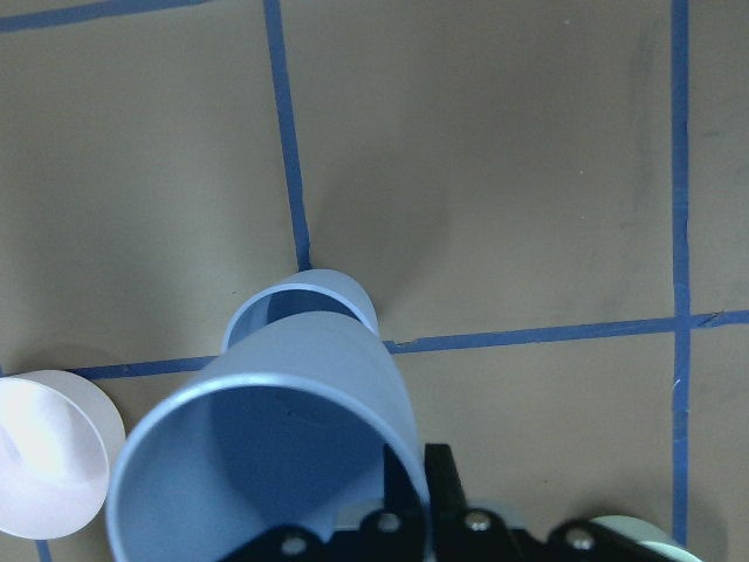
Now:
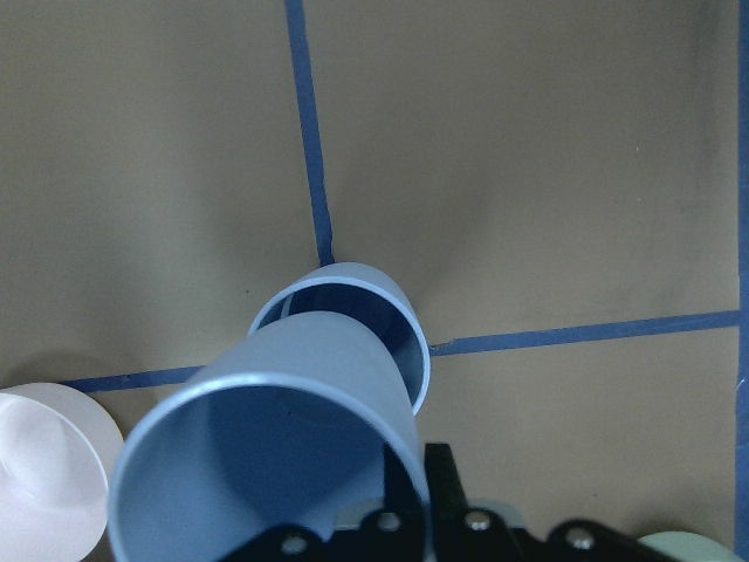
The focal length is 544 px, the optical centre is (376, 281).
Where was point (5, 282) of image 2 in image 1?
[20, 280]
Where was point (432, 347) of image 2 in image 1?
[398, 345]
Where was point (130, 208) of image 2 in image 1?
[131, 217]
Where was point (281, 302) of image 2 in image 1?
[257, 303]
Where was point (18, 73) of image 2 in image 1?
[34, 95]
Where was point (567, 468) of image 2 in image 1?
[519, 457]
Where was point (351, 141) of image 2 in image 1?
[328, 160]
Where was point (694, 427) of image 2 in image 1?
[634, 422]
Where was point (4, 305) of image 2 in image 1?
[18, 300]
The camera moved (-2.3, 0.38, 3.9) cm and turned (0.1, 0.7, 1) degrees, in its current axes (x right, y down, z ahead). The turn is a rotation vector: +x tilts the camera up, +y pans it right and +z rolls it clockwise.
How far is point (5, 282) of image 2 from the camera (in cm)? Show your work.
Same point in image 1: (20, 280)
Lens distortion: small
Without the rotation = (20, 280) rotated by (-0.1, -0.7, -1) degrees = (10, 287)
Shift in x = 10 − 5 = 5 px, too small to triangulate
Depth ≈ 34.2 cm
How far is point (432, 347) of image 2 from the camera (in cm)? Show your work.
Same point in image 1: (398, 345)
Lens distortion: small
Without the rotation = (398, 345) rotated by (-0.1, -0.7, -1) degrees = (392, 346)
Shift in x = 392 − 432 = -40 px
Pixels from centre = 392 − 376 = 16 px
Depth = (focal length × move right − pixels from centre × move ahead) / shift = (544 × (-2.3) − 16 × 3.9) / (-40) = (-1251.2 − 62.4) / (-40) = -1313.6 / (-40) = 32.8 cm
